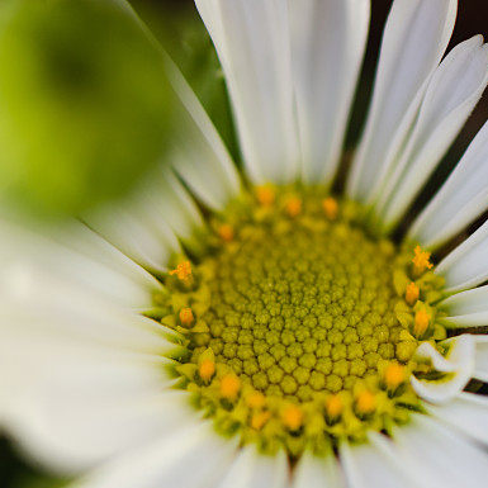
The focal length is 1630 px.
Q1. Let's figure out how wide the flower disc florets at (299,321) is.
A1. approximately 0.014 m

